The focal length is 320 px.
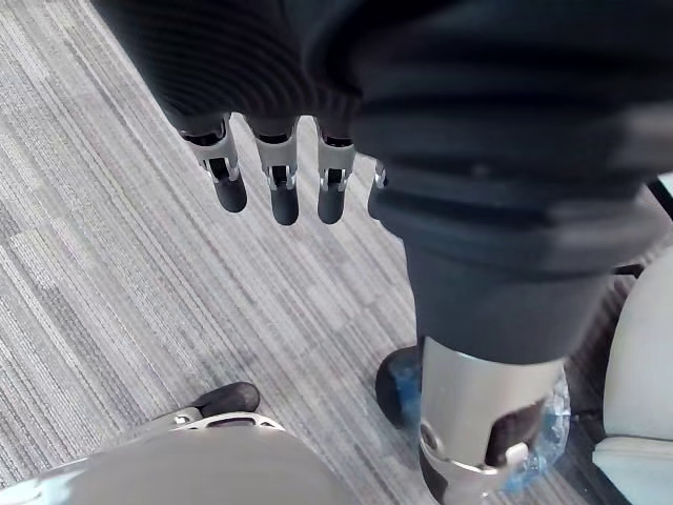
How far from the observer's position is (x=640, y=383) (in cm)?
62.1

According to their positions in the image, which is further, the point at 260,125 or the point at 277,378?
the point at 277,378

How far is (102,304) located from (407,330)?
58.4 cm

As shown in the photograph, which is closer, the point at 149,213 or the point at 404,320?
the point at 149,213

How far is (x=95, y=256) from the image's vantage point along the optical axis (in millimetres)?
535

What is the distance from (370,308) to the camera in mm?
706

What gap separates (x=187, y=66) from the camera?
0.063m

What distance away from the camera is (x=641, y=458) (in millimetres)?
565

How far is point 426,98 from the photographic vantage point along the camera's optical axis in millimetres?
47

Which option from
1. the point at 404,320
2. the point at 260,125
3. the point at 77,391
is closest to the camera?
the point at 260,125

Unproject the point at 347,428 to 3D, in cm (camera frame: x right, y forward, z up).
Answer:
(0.5, 61.1, -32.0)

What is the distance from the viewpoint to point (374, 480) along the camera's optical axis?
23.64 inches

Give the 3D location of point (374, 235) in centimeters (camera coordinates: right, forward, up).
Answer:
(7.3, 77.2, 6.6)

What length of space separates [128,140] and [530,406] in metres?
0.752

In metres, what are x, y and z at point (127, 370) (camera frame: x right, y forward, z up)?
(-0.346, 0.507, -0.173)

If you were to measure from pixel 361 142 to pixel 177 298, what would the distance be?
1.939ft

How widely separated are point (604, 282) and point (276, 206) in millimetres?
155

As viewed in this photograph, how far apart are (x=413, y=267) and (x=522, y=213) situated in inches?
0.92

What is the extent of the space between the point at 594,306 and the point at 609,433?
836 millimetres

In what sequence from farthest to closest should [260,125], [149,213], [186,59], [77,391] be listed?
[149,213], [77,391], [260,125], [186,59]

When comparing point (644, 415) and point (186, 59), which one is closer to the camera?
point (186, 59)

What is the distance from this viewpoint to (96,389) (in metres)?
0.486

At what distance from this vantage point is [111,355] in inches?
19.91
